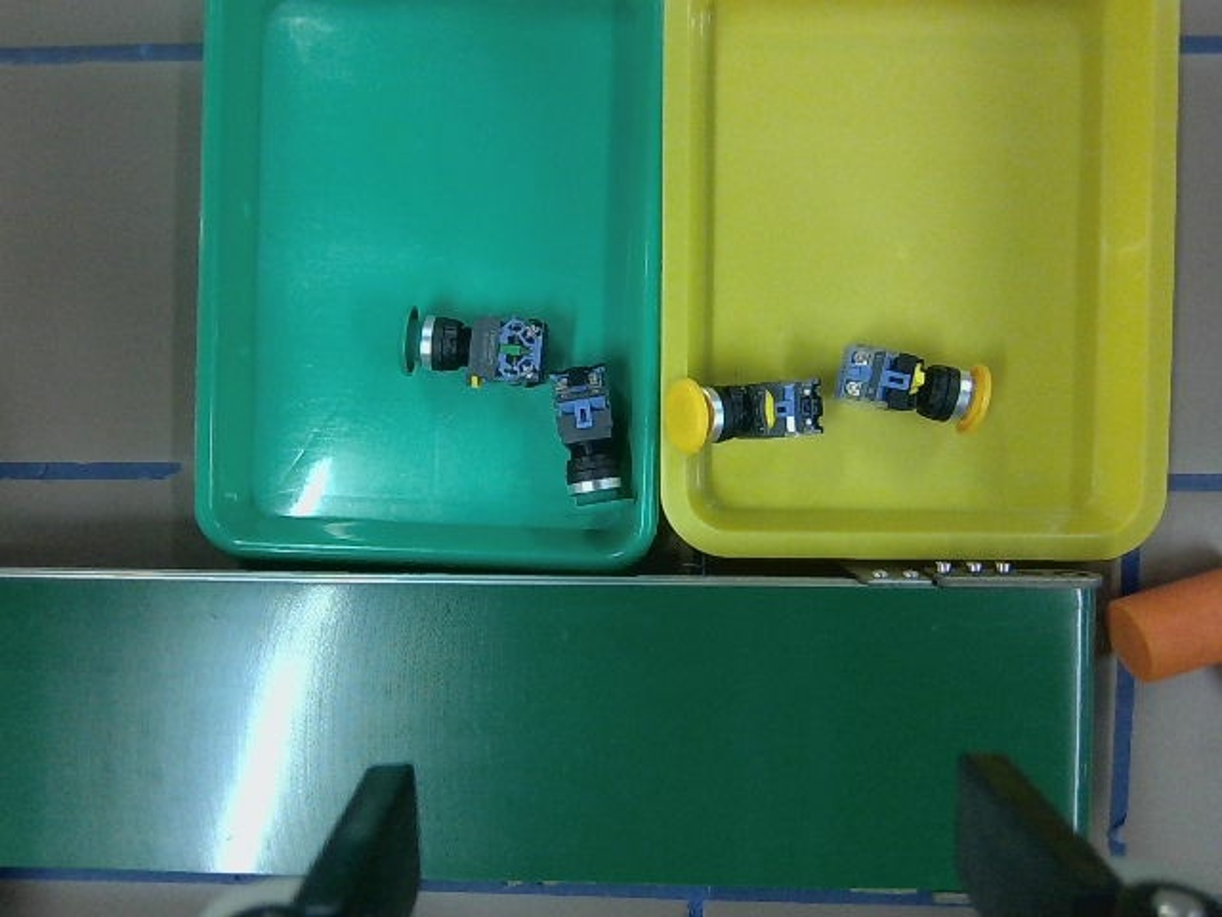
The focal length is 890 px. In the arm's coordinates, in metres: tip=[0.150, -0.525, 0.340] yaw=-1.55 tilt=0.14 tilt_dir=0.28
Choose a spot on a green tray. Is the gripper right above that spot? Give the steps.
Green tray: pixel (434, 157)
Spot straight below the gripper: (663, 590)
Gap right in the image ≈ -0.121 m
Gap up in the image ≈ 0.237 m
Image right, in the arm's axes = (cos(yaw), sin(yaw)) = (cos(-1.55), sin(-1.55)) = (0.021, -1.000)
Image up, in the arm's axes = (-sin(yaw), cos(yaw)) = (1.000, 0.021)
Move = gap right × image right + gap up × image up = -0.121 × (0.021, -1.000) + 0.237 × (1.000, 0.021) = (0.234, 0.126) m
Target = tip + move = (0.150, -0.525) + (0.234, 0.126) = (0.384, -0.399) m
Distance to move = √(0.234² + 0.126²) = 0.266 m
Lined up (within 0.02 m)? 0.266 ≥ 0.02, so no
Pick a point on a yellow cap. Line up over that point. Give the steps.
Yellow cap: pixel (684, 409)
Spot straight below the gripper: (663, 590)
Gap right in the image ≈ 0.013 m
Gap up in the image ≈ 0.090 m
Image right, in the arm's axes = (cos(yaw), sin(yaw)) = (cos(-1.55), sin(-1.55)) = (0.021, -1.000)
Image up, in the arm's axes = (-sin(yaw), cos(yaw)) = (1.000, 0.021)
Move = gap right × image right + gap up × image up = 0.013 × (0.021, -1.000) + 0.090 × (1.000, 0.021) = (0.090, -0.011) m
Target = tip + move = (0.150, -0.525) + (0.090, -0.011) = (0.240, -0.536) m
Distance to move = √(0.090² + (-0.011)²) = 0.091 m
Lined up already (within 0.02 m)? 0.091 ≥ 0.02, so no
